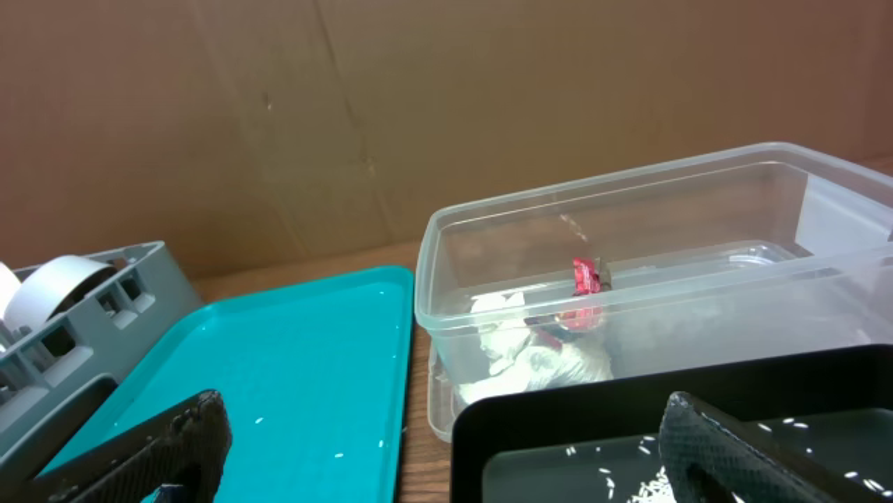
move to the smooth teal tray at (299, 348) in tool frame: 14.9 centimeters left, then 21.3 centimeters down, then 30.7 centimeters forward
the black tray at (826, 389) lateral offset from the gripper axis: 22.5 centimeters right
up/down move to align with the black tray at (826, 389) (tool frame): 11.2 centimeters down
